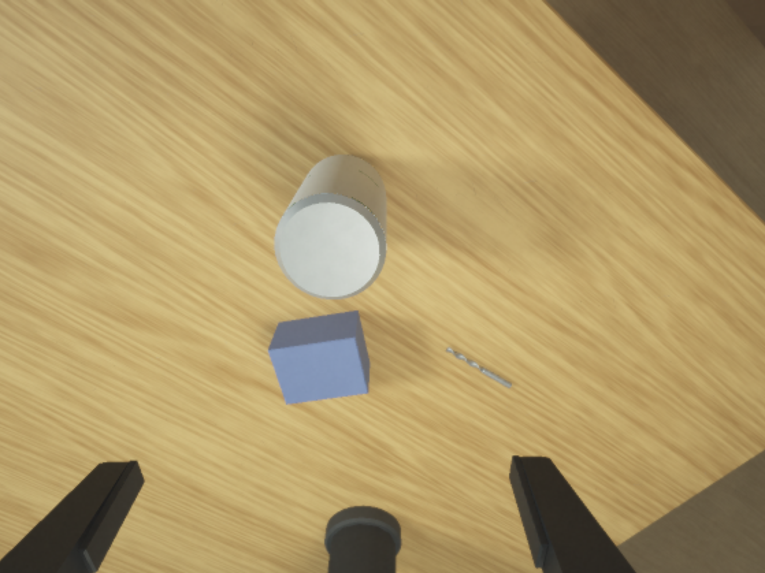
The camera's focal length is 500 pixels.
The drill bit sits 0.36 m from the gripper's fingertips.
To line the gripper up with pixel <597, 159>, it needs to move 0.18 m to the right.
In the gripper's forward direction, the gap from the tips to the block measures 0.25 m.
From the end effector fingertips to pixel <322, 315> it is 0.33 m.
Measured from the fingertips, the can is 0.18 m away.
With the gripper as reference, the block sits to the left.
